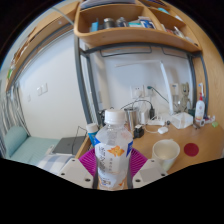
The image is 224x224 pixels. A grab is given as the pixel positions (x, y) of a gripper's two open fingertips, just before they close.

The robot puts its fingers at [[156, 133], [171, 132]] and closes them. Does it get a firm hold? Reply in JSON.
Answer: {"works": false, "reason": "slips"}

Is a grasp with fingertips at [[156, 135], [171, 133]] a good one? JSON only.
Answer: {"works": false, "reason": "slips"}

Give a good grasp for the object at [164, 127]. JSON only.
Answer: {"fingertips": [[155, 132], [170, 130]]}

